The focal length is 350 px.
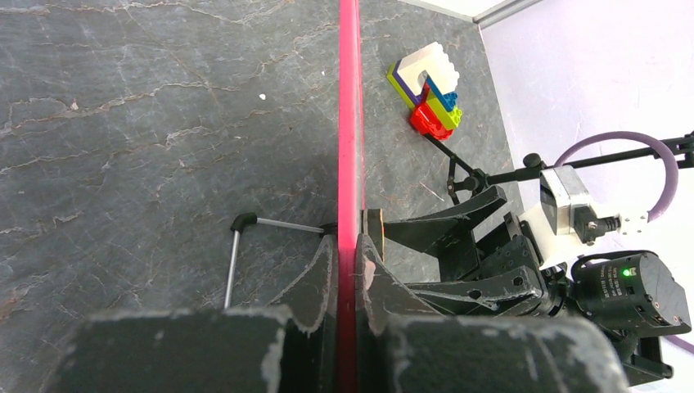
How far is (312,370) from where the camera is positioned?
0.051 meters

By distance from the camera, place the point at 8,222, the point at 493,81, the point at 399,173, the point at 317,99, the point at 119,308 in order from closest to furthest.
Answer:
the point at 8,222, the point at 119,308, the point at 317,99, the point at 399,173, the point at 493,81

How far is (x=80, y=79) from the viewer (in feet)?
0.823

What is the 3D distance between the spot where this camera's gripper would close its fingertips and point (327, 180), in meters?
0.259

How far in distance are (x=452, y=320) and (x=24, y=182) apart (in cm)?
28.9

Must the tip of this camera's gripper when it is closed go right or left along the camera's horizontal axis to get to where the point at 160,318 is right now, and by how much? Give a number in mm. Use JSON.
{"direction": "left", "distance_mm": 16}

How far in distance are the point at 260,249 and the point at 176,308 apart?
0.086m

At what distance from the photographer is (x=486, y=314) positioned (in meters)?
0.263

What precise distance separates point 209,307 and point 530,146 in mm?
784

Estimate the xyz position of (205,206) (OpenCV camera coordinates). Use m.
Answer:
(-0.126, 0.008, 0.301)

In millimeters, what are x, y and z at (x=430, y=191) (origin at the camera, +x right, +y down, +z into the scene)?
(122, -9, 552)

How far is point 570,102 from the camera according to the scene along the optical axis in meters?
0.756

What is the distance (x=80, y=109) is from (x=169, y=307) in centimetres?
15.8

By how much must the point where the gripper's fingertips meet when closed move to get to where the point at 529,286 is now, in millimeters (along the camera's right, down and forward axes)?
(125, 43, 96)

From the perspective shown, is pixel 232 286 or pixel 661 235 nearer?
pixel 232 286

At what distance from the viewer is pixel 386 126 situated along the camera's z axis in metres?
0.495

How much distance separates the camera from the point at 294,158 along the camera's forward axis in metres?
0.376

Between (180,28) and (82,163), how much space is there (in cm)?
14.5

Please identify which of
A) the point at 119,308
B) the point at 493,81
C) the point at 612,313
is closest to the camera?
the point at 119,308

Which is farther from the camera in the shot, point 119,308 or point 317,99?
point 317,99

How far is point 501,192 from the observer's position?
0.327 metres

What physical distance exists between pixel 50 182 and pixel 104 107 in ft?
0.212

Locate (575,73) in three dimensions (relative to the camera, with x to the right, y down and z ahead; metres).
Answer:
(0.470, -0.262, 0.738)

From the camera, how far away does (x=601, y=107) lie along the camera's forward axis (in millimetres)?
723

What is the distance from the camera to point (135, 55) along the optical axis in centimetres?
27.9

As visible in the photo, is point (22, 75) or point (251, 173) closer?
point (22, 75)

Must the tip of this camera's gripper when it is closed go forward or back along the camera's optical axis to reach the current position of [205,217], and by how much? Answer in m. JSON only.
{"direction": "forward", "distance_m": 0.151}
